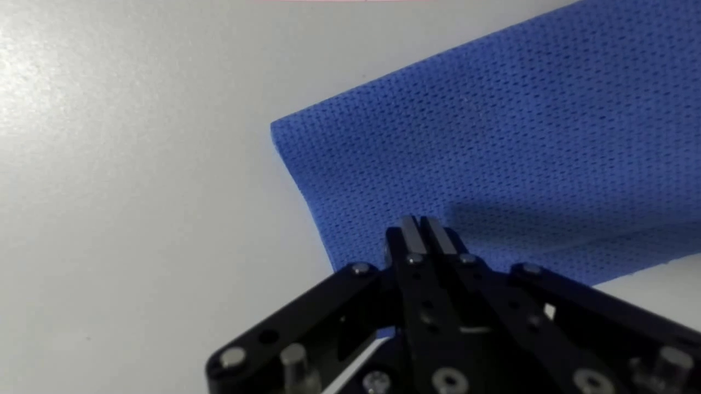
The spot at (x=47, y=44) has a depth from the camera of 18.9 cm.
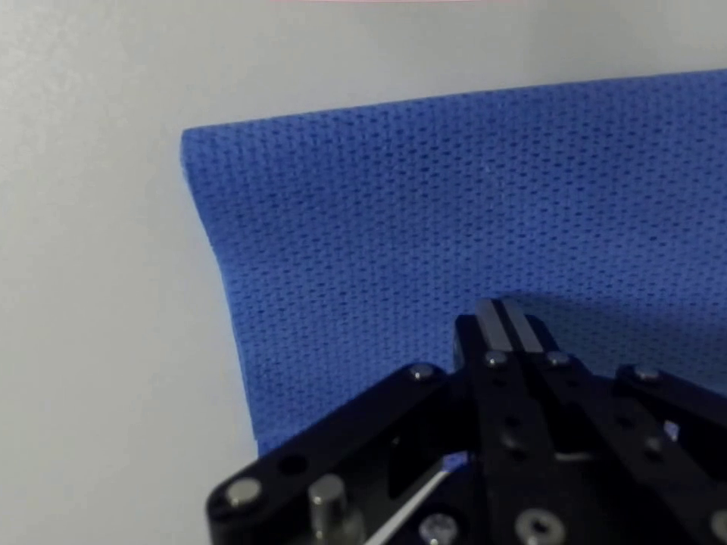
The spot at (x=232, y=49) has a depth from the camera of 16.4 cm.
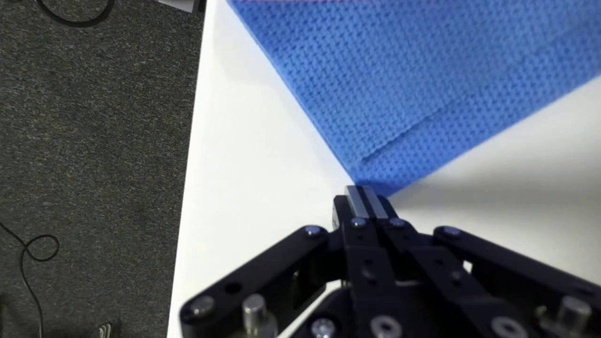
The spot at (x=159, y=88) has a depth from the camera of 105.0 cm.
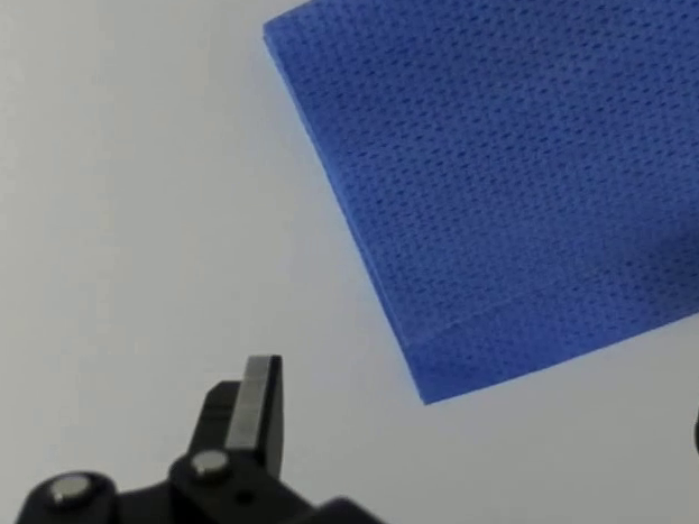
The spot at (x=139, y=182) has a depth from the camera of 25.1 cm.
